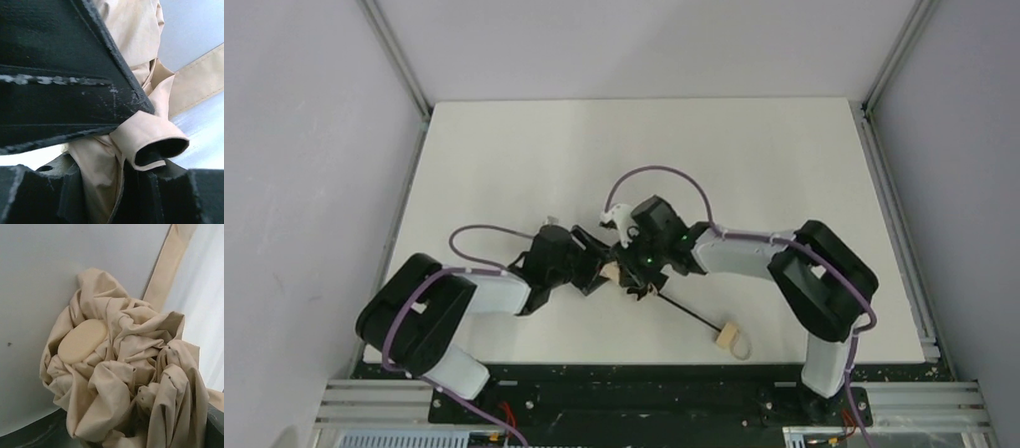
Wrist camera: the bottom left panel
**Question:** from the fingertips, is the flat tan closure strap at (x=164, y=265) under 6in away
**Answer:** yes

